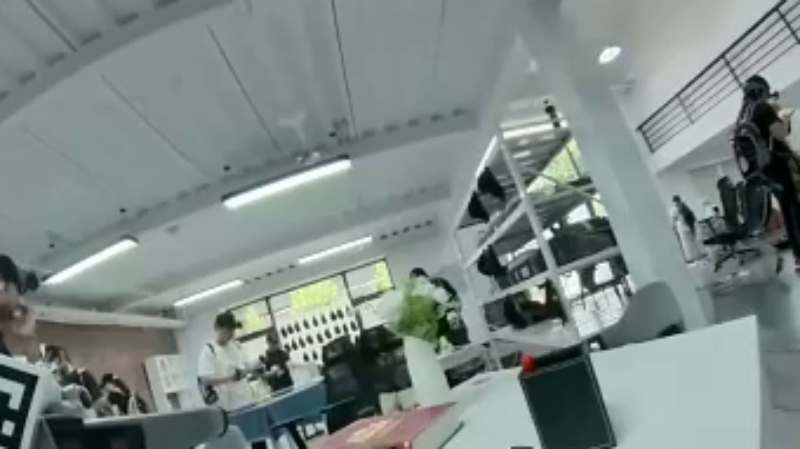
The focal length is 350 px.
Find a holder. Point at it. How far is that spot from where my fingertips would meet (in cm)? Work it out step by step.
Where the fingertips would meet: pixel (429, 443), depth ≈ 10.7 cm
Holder: pixel (568, 400), depth ≈ 38.7 cm
Ahead = object depth − fingertip depth = 38.7 − 10.7 = 28.0 cm
Right of the fingertips ≈ 14.1 cm
Down from the fingertips ≈ 9.1 cm
Distance = √(ahead² + right² + down²) = √(28.0² + 14.1² + 9.1²) = 32.6 cm
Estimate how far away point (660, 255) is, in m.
1.743
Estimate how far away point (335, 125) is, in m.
2.927
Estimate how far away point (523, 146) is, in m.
2.226
